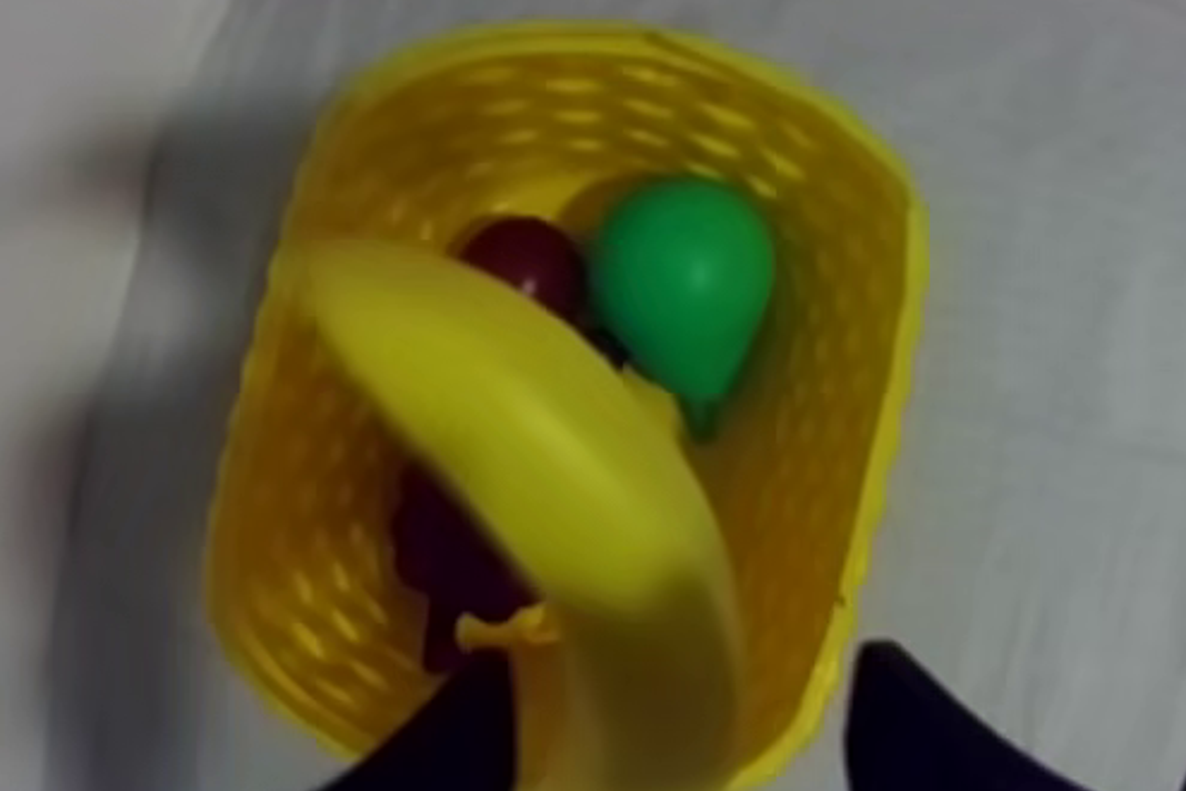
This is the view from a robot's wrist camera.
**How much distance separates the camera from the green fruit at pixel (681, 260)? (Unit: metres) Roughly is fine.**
0.30 metres

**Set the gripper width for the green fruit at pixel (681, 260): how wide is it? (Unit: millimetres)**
62 millimetres

